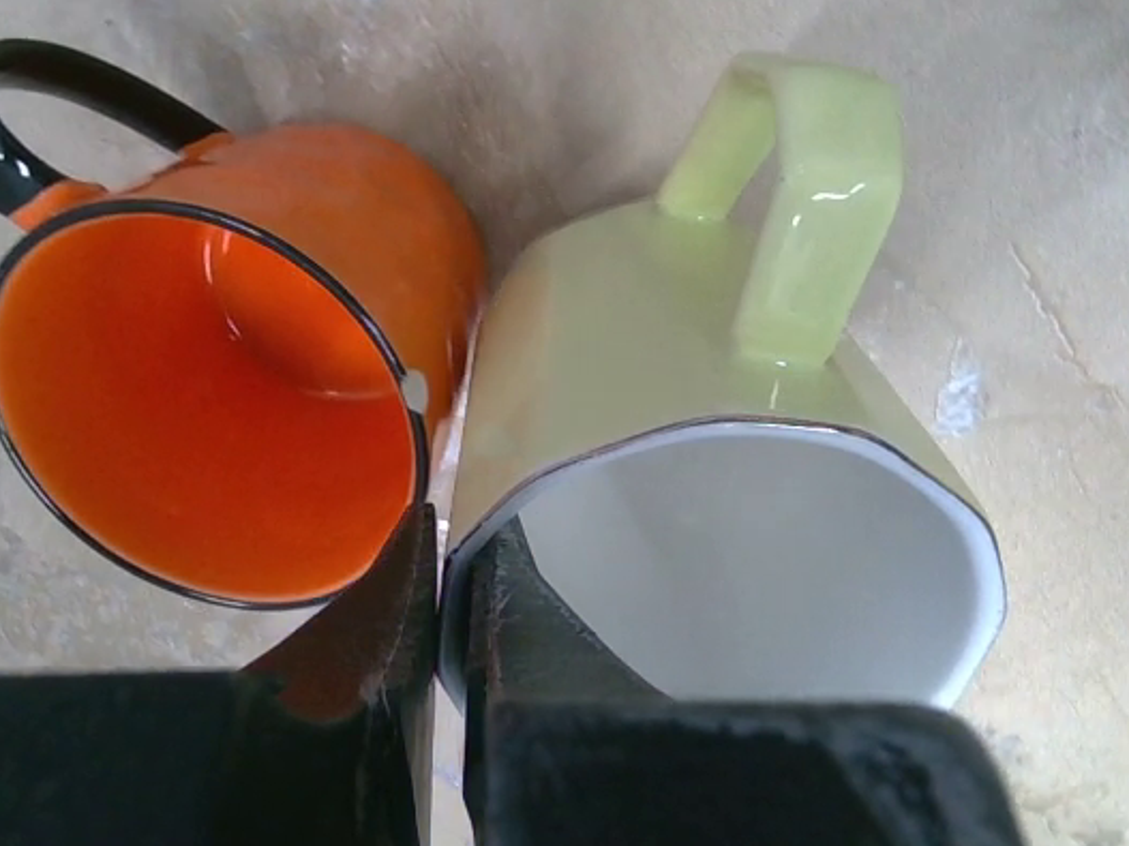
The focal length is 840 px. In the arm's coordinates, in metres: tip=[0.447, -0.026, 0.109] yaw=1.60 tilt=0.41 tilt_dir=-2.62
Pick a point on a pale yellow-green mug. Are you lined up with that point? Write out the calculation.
Pale yellow-green mug: pixel (735, 482)
Going straight down, the gripper lands at: (546, 324)
Gap right in the picture ≈ 0.049 m
Gap up in the picture ≈ -0.004 m
Picture right, in the arm's axes = (cos(yaw), sin(yaw)) = (cos(1.60), sin(1.60)) = (-0.029, 1.000)
Picture up, in the arm's axes = (-sin(yaw), cos(yaw)) = (-1.000, -0.029)
Move = gap right · picture right + gap up · picture up = 0.049 · (-0.029, 1.000) + (-0.004) · (-1.000, -0.029) = (0.003, 0.049) m
New position = tip + move = (0.447, -0.026) + (0.003, 0.049) = (0.450, 0.023) m
Distance to move = √(0.003² + 0.049²) = 0.049 m
Lined up (within 0.02 m)? 0.049 ≥ 0.02, so no
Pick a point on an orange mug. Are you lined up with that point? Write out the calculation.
Orange mug: pixel (226, 399)
Going straight down, the gripper lands at: (546, 324)
Gap right in the picture ≈ -0.077 m
Gap up in the picture ≈ -0.012 m
Picture right, in the arm's axes = (cos(yaw), sin(yaw)) = (cos(1.60), sin(1.60)) = (-0.029, 1.000)
Picture up, in the arm's axes = (-sin(yaw), cos(yaw)) = (-1.000, -0.029)
Move = gap right · picture right + gap up · picture up = -0.077 · (-0.029, 1.000) + (-0.012) · (-1.000, -0.029) = (0.014, -0.077) m
New position = tip + move = (0.447, -0.026) + (0.014, -0.077) = (0.461, -0.103) m
Distance to move = √(0.014² + (-0.077)²) = 0.078 m
Lined up (within 0.02 m)? 0.078 ≥ 0.02, so no
